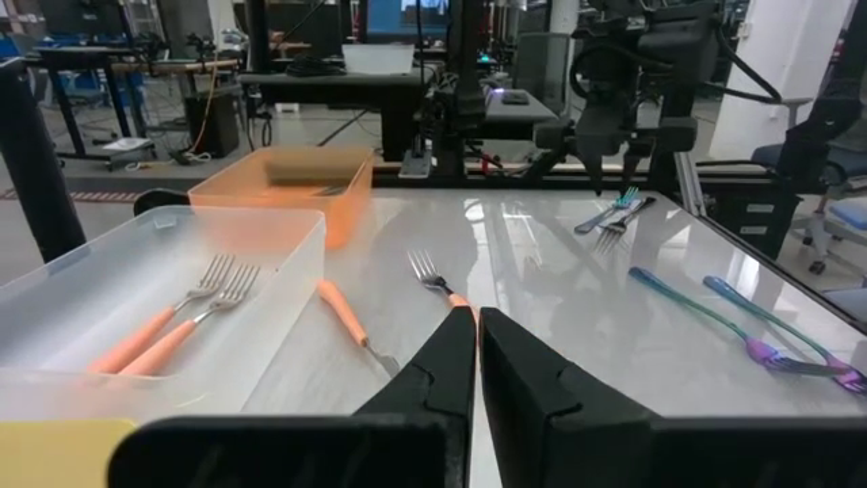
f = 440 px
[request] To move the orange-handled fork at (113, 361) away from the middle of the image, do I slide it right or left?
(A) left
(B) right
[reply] (A)
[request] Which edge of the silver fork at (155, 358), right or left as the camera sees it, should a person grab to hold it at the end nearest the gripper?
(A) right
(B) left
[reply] (A)
